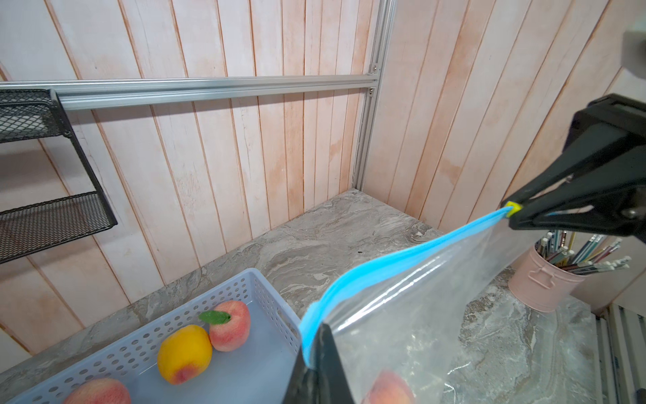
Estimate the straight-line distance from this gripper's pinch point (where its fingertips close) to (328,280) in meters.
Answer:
0.452

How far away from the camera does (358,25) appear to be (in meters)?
0.614

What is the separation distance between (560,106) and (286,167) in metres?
0.637

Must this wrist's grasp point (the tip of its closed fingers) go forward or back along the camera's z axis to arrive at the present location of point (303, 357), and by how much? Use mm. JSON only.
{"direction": "back", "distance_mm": 21}

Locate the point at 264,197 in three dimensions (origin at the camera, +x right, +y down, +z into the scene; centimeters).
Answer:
(-14.3, -2.2, 61.7)

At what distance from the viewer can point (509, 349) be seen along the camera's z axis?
42.6cm

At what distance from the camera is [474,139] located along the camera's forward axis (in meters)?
0.606

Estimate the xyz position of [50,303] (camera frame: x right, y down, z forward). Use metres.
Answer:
(-0.435, 0.147, 0.367)

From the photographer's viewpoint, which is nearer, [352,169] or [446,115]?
[446,115]

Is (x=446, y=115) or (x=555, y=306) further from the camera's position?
(x=446, y=115)

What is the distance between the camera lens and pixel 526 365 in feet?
1.333

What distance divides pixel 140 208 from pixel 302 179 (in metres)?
0.402

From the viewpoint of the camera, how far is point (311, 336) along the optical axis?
3.30 inches

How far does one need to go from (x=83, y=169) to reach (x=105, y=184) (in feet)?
0.107

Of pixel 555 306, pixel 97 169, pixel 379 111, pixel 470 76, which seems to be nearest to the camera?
pixel 97 169

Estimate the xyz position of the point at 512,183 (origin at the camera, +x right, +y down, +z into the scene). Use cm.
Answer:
(50.8, -5.5, 58.6)

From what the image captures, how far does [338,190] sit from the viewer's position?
85.4 centimetres

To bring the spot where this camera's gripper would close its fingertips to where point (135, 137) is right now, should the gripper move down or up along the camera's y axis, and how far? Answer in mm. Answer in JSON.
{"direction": "up", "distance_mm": 157}

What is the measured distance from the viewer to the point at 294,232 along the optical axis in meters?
0.666

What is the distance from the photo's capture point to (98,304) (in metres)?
0.419

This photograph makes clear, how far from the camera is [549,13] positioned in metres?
0.456

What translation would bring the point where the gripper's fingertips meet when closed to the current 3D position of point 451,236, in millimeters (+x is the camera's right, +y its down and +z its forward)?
(86, -33, 49)

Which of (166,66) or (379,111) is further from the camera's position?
(379,111)

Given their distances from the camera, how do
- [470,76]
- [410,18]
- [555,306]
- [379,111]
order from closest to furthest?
[555,306], [470,76], [410,18], [379,111]

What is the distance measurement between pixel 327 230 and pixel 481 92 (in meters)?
0.519

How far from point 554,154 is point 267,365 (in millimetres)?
740

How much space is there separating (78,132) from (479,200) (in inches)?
34.46
